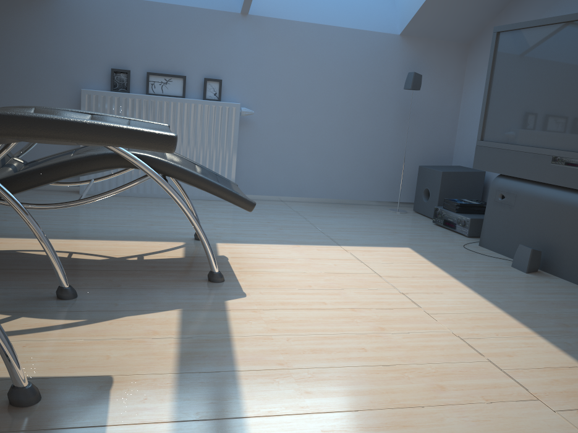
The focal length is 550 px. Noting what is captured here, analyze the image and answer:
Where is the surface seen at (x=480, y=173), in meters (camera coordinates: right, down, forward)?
(1.56, -0.35, 4.47)

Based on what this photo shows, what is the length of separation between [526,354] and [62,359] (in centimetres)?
155

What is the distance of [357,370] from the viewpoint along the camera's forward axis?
1709 millimetres

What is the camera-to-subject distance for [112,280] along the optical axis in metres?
2.35

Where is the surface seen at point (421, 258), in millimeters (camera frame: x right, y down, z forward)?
(776, 245, 3195)

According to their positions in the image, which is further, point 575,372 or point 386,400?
point 575,372

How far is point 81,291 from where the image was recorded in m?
2.18

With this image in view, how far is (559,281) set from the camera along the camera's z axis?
2961 mm

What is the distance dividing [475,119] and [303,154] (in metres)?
1.54

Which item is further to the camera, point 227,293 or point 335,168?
point 335,168

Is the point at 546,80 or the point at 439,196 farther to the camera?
the point at 439,196

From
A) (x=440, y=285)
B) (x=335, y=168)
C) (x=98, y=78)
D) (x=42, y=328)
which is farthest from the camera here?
(x=335, y=168)

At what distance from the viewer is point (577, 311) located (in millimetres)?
2485

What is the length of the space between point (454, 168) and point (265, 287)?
2.76 m

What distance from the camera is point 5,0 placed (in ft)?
13.0

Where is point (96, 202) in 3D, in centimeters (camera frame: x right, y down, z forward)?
(-140, -10, 400)

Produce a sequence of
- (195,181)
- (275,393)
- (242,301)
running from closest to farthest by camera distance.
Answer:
1. (275,393)
2. (242,301)
3. (195,181)

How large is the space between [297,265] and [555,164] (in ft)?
5.28

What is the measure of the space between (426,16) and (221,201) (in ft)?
7.45

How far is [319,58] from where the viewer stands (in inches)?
181

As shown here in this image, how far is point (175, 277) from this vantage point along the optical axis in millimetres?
2465

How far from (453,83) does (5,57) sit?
3.68 meters

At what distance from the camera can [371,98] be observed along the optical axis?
4782mm
